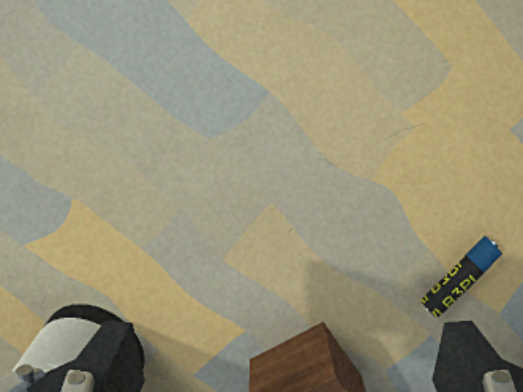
How far ahead of the fingertips, along the gripper's axis, is the battery? 9.4 cm
remaining TCP advance to the surface at column 405, row 51? 10.7 cm
Should the end effector go left or right so it's aligned with the battery? right
Robot: what's my move to the surface at column 218, row 109 in my own frame, on all axes? 3.2 cm to the left / 5.8 cm up / 10.2 cm forward
What left-right shift would put the TCP in line with the surface at column 405, row 51? 5.5 cm to the right
